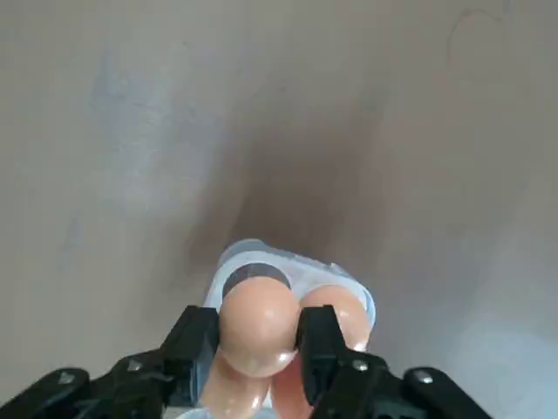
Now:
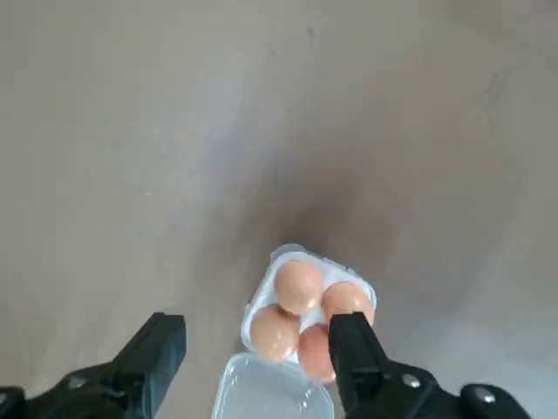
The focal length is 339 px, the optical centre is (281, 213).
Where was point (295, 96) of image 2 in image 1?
[224, 24]
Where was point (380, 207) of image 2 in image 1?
[365, 175]
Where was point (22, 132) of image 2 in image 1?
out of view
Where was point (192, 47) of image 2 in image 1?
out of view
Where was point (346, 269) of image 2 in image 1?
[328, 266]
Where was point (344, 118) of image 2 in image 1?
[301, 52]
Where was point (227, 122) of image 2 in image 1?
[128, 72]
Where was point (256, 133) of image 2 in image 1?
[174, 86]
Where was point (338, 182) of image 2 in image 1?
[303, 146]
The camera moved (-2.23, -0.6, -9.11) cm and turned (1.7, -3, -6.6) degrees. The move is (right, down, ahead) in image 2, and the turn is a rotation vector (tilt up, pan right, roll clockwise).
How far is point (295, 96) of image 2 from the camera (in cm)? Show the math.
In image 1: (224, 24)
Lens distortion: small
Without the rotation = (224, 24) rotated by (-1.7, 3, 6.6) degrees = (264, 34)
Disparity in y = 34 − 96 = -62 px
Pixels from centre = 34 − 213 = -179 px
Depth = (focal length × move down − pixels from centre × move ahead) ÷ disparity = (339 × (-0.6) − (-179) × (-9.11)) ÷ (-62) = (-203.4 − 1630.69) ÷ (-62) = -1834.09 ÷ (-62) = 29.6 cm
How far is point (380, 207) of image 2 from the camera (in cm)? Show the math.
In image 1: (365, 175)
Lens distortion: small
Without the rotation = (365, 175) rotated by (-1.7, 3, 6.6) degrees = (387, 196)
Disparity in y = 196 − 207 = -11 px
Pixels from centre = 196 − 213 = -17 px
Depth = (focal length × move down − pixels from centre × move ahead) ÷ disparity = (339 × (-0.6) − (-17) × (-9.11)) ÷ (-11) = (-203.4 − 154.87) ÷ (-11) = -358.27 ÷ (-11) = 32.6 cm
